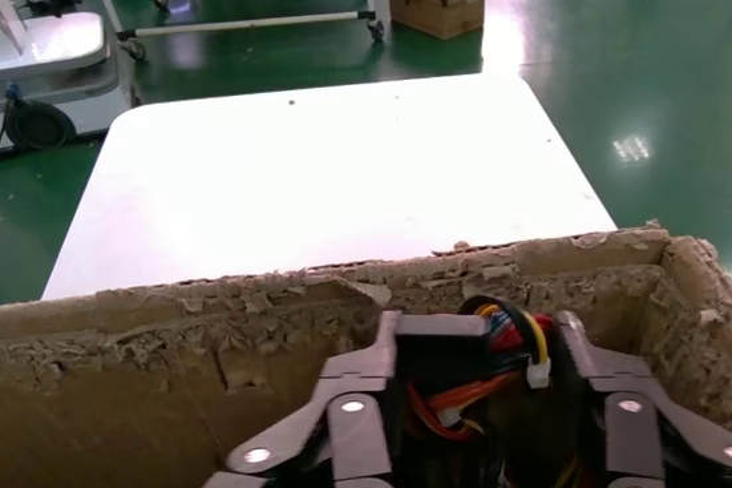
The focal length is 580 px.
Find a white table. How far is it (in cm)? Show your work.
Pixel: (324, 160)
Edge pixels: (79, 204), (567, 148)
Apparent size = sqrt((567 - 79)^2 + (204 - 148)^2) = 491 px
True size ≈ 56.9 cm
Depth = focal length * true size / apparent size = 580 * 56.9 / 491 = 67.2 cm
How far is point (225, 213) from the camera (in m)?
0.630
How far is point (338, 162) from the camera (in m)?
0.691
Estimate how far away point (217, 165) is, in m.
0.694
